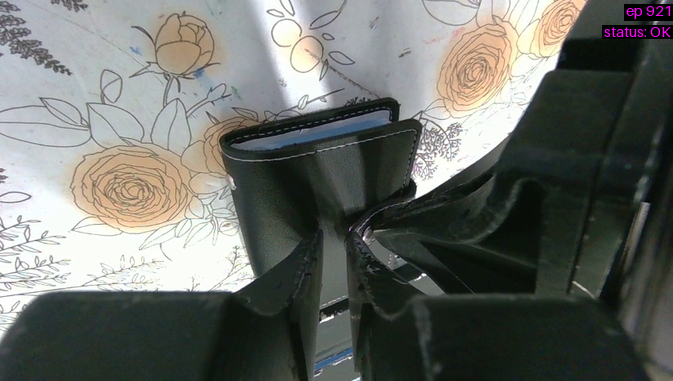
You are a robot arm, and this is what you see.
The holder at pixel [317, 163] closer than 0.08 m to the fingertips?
yes
